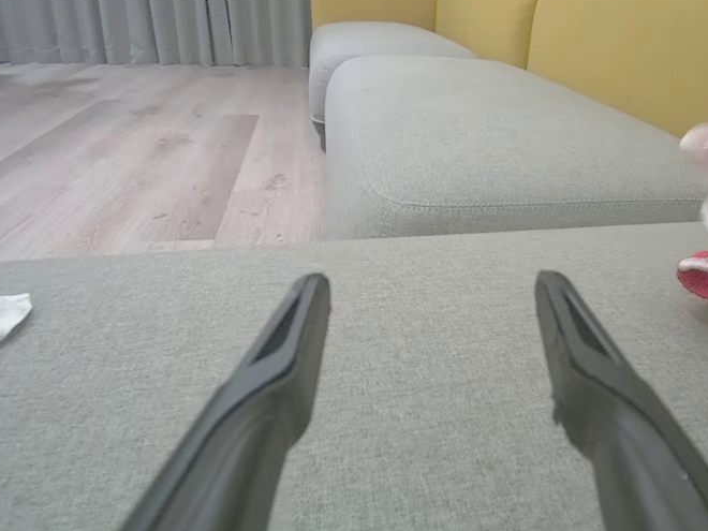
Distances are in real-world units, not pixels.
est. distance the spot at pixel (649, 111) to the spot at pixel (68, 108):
2.27 m.
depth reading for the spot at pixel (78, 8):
3.23 m.
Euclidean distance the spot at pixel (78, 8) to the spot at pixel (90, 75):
0.58 m.
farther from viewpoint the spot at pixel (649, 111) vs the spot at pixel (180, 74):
The spot at pixel (180, 74).
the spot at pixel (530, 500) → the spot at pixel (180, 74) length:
3.29 m.
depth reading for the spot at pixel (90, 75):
3.00 m.
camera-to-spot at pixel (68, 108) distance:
2.33 m.
